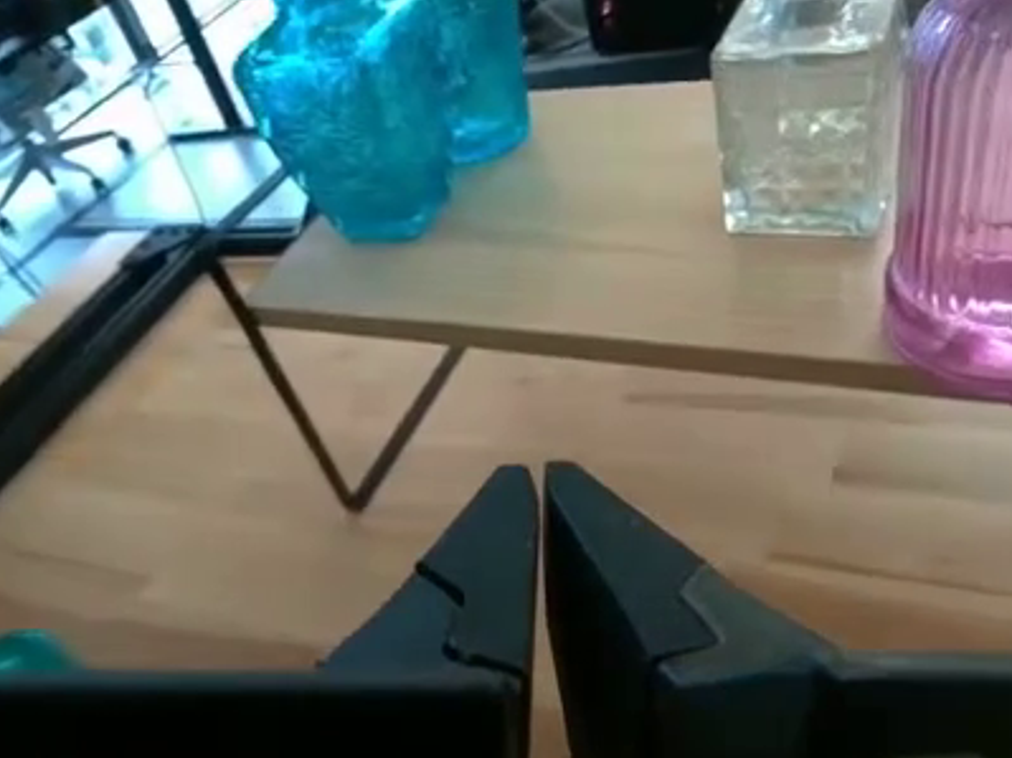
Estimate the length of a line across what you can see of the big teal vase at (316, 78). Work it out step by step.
Real size ~ 8.6 cm
Endpoints: (237, 78), (442, 78)
Size in pixels = 442 - 237 = 205 px
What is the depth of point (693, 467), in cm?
41.5
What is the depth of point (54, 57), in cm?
311.3
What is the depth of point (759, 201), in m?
0.293
